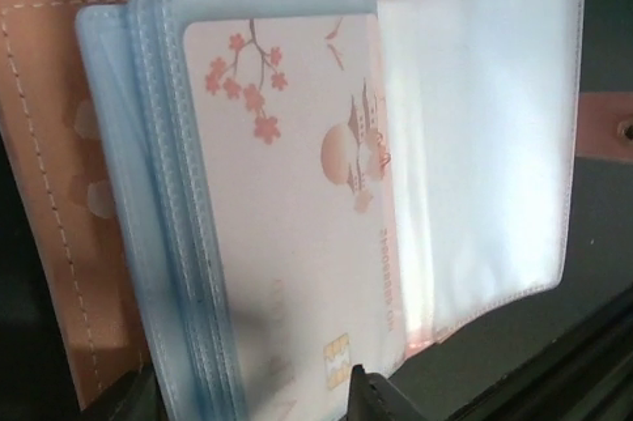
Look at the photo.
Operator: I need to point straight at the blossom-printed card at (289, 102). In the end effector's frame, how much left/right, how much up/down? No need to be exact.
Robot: right 0.01 meters, up 0.05 meters
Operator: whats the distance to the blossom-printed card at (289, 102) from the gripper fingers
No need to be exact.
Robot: 0.05 meters
